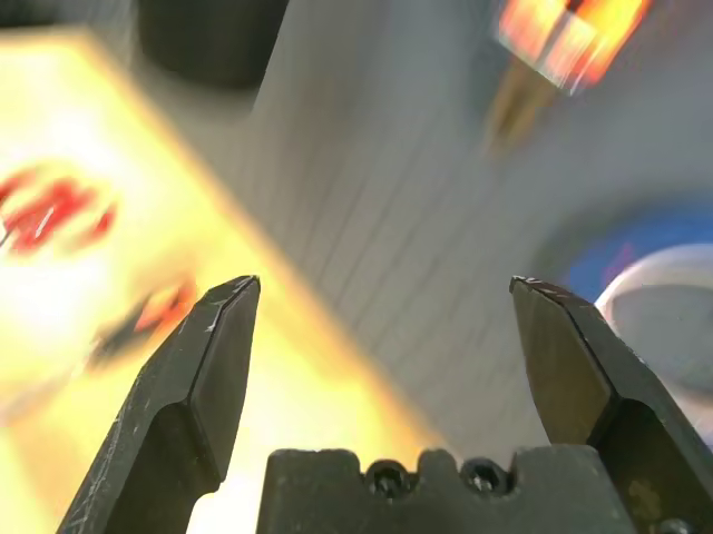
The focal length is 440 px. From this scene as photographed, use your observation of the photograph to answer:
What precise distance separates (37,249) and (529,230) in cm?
37.2

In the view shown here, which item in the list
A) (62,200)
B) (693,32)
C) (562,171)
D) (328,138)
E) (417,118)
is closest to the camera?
(693,32)

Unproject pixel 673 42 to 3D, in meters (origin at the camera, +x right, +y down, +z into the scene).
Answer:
(0.117, -0.081, 0.162)

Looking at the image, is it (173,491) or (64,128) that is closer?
(173,491)

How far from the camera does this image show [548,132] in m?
0.204

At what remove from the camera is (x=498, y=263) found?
0.816 feet

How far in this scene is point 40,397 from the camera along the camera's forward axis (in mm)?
293

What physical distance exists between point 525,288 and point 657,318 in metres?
0.124

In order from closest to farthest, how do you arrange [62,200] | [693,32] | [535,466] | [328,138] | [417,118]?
[535,466] → [693,32] → [417,118] → [328,138] → [62,200]

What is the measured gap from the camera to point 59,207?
39.0cm

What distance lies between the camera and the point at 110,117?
0.483m

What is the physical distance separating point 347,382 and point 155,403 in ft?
1.021

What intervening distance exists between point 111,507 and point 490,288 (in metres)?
0.230

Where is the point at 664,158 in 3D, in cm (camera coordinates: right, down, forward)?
(12.5, -4.2, 17.7)

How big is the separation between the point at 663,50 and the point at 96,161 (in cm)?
46.0

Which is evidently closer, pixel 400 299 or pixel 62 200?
pixel 400 299

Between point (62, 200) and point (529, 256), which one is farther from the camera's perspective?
point (62, 200)

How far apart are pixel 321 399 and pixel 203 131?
0.268 m

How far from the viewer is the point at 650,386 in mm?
78

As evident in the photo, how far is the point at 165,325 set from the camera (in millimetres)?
342

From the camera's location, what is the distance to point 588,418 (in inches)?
3.27

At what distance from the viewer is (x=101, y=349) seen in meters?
0.325

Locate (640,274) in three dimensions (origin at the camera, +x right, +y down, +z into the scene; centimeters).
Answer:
(12.5, 0.5, 19.2)
